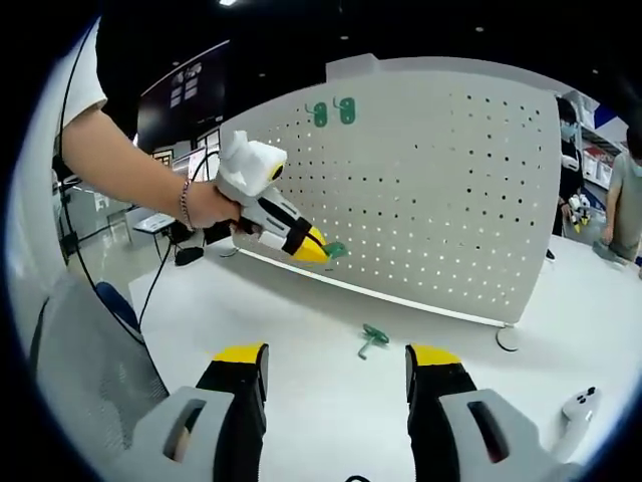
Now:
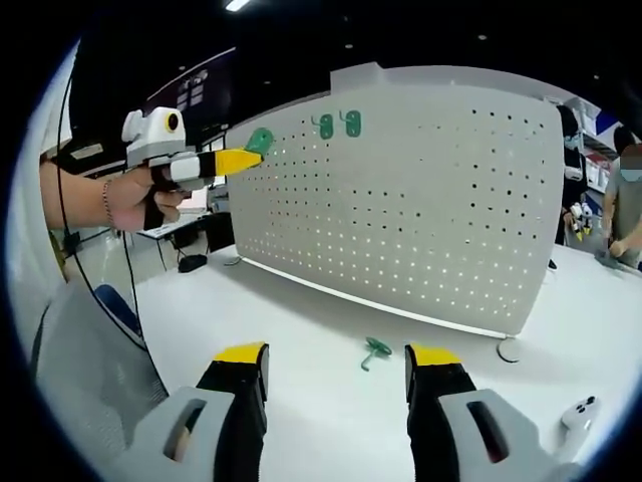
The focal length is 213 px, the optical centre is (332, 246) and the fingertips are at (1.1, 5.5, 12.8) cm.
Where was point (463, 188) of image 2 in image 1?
[460, 174]
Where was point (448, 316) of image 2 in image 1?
[446, 304]
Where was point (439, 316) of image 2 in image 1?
[437, 304]
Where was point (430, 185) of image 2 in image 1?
[426, 171]
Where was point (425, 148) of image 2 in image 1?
[420, 134]
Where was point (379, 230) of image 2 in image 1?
[375, 217]
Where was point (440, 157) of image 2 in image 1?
[436, 143]
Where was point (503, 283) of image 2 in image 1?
[501, 270]
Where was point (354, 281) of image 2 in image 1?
[350, 269]
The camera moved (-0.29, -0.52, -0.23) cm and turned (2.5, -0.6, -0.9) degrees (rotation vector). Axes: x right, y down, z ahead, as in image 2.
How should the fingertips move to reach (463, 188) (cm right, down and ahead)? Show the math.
Match in image 1: (460, 174)
Lens distortion: too large to triangulate
Depth by eye: about 23.7 cm
Right of the camera: about 17.4 cm
Down from the camera: about -7.8 cm
From the fingertips = (right, down, depth) - fingertips = (17.4, -7.8, 23.7) - (1.1, 5.5, 12.8) = (16.3, -13.3, 10.9) cm
If I closed now, would that point be between the fingertips? no
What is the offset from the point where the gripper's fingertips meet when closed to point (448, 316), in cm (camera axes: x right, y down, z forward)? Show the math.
Match in image 1: (446, 304)
Lens distortion: too large to triangulate
Depth by eye: about 30.2 cm
Right of the camera: about 19.2 cm
Down from the camera: about 11.6 cm
From the fingertips = (right, down, depth) - fingertips = (19.2, 11.6, 30.2) - (1.1, 5.5, 12.8) = (18.1, 6.1, 17.4) cm
If I closed now, would that point be between the fingertips? no
